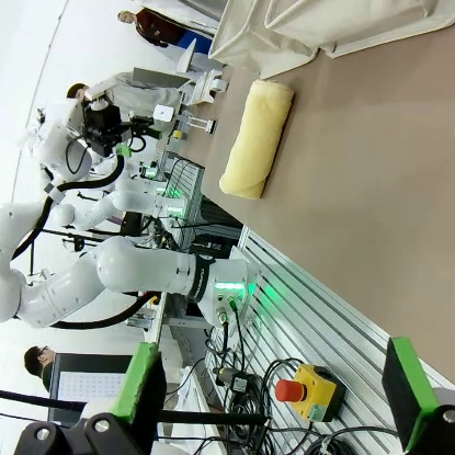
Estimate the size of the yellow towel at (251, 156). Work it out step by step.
Physical size ≈ 20.8 cm
Edges: (238, 196), (275, 83)
Apparent size = √((275 - 238)² + (196 - 83)²) = 119 px
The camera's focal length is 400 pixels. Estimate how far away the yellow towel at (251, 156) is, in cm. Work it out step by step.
Depth = focal length · physical size / apparent size = 400 · 20.8 / 119 = 69.9 cm
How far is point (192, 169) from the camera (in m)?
2.150
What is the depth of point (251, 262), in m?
1.062
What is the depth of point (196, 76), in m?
2.409
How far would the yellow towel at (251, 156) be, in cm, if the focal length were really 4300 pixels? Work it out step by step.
Depth = focal length · physical size / apparent size = 4300 · 20.8 / 119 = 751.6 cm
